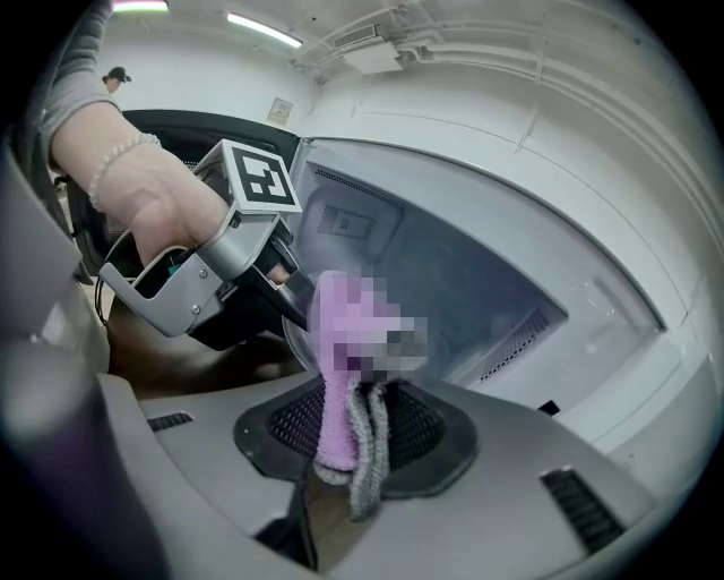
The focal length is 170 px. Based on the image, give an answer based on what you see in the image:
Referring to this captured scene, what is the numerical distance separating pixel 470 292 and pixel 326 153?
1.057ft

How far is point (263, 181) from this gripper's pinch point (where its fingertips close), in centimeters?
16.0

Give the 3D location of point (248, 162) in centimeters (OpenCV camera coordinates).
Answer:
(-9.5, -10.4, 10.7)

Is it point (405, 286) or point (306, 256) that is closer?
point (306, 256)

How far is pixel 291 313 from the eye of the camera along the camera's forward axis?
0.142 meters

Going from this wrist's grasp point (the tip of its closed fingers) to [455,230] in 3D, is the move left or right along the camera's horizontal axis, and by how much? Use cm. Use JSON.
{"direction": "right", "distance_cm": 5.7}

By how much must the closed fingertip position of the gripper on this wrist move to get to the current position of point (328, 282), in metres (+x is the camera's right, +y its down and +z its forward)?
(-0.017, -0.057, 0.014)

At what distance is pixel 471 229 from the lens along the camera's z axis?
0.247ft

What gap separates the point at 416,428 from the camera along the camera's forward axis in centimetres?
7.1

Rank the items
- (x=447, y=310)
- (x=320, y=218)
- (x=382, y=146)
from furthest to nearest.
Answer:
(x=447, y=310)
(x=320, y=218)
(x=382, y=146)

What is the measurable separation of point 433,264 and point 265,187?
33.3 cm

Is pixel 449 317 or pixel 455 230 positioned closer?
pixel 455 230

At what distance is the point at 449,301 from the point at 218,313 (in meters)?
0.366

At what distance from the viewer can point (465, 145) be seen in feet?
0.218

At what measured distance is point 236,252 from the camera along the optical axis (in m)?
0.092

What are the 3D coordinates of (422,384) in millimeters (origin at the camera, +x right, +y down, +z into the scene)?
(33, 54, 85)

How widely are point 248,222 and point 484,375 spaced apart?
0.644 ft

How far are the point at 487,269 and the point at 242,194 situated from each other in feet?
1.149

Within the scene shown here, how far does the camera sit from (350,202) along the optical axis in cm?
29.4

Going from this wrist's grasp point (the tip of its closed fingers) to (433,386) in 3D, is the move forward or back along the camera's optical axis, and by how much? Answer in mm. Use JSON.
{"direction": "back", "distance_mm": 25}

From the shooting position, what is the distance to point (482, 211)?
0.070 meters

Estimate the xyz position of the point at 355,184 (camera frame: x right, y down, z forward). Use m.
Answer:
(-0.011, -0.168, 0.253)

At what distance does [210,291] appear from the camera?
9.7cm

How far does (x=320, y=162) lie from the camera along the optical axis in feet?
0.539

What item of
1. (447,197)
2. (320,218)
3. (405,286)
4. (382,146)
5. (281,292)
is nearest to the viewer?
(447,197)

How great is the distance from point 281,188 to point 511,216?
0.169 metres
